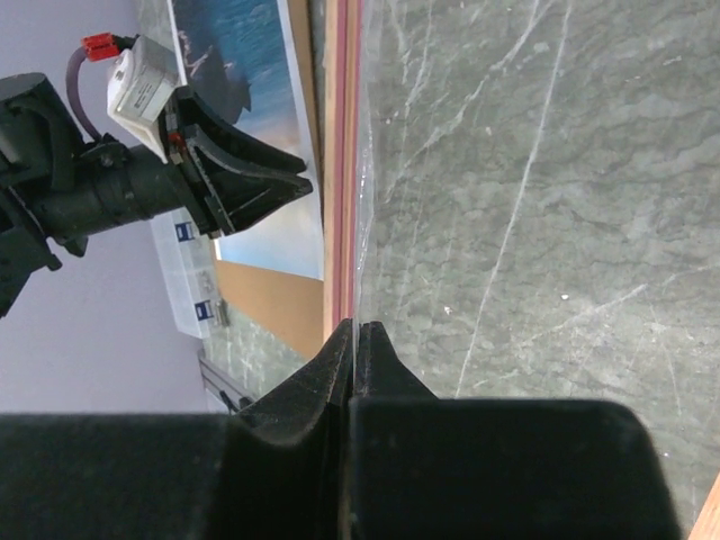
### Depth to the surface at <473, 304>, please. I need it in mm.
about 335mm

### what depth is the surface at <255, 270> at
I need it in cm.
about 62.0cm

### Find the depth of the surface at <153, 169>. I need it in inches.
about 14.7in

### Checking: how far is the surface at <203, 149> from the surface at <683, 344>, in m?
about 0.326m

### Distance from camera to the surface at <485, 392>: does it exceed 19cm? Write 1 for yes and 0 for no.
1

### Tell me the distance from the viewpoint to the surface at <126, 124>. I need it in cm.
about 32.8cm

